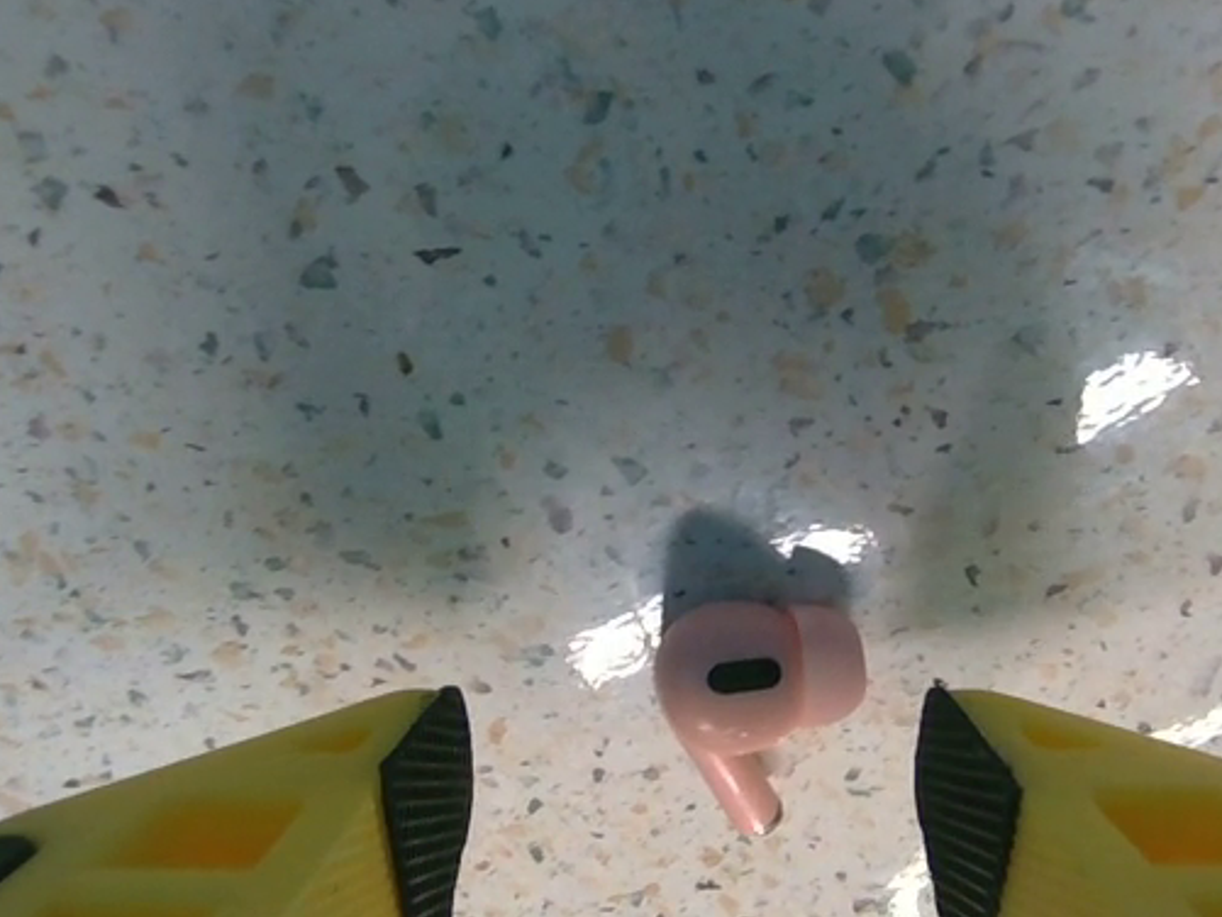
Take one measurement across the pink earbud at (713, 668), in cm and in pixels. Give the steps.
Physical span ≈ 1.6 cm
Edges: (664, 635), (799, 727)
Span in the image = sqrt((799 - 664)^2 + (727 - 635)^2) = 163 px
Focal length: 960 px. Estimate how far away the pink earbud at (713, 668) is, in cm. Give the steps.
Distance from the camera = focal length * physical span / span in the image = 960 * 1.6 / 163 = 9.4 cm
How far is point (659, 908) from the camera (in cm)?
12.3
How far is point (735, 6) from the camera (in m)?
0.08
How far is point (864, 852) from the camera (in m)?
0.12
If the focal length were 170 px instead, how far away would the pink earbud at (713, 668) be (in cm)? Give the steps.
Distance from the camera = focal length * physical span / span in the image = 170 * 1.6 / 163 = 1.7 cm
